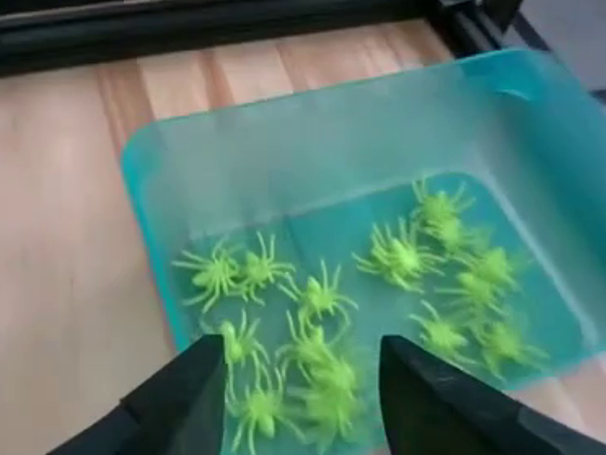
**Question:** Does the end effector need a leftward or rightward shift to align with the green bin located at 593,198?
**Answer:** right

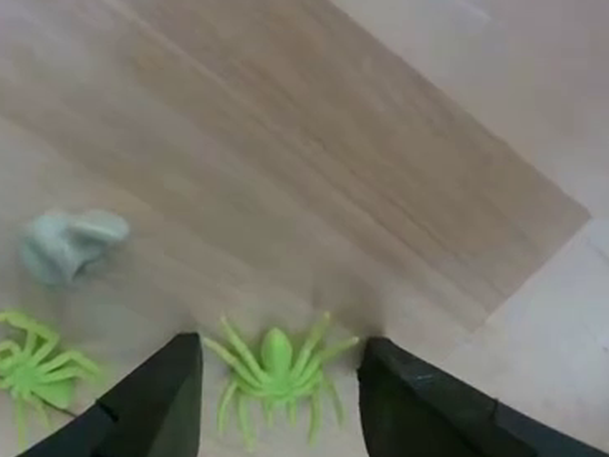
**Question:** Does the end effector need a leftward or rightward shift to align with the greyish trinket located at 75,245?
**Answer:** left

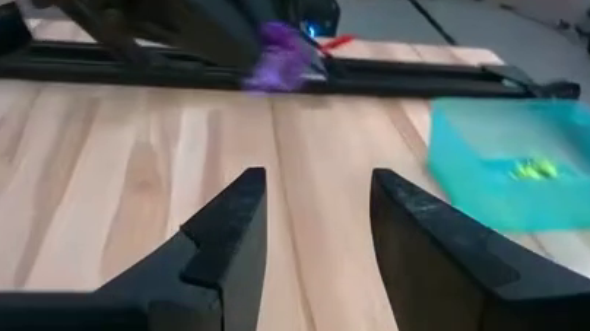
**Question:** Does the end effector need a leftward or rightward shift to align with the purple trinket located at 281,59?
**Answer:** left

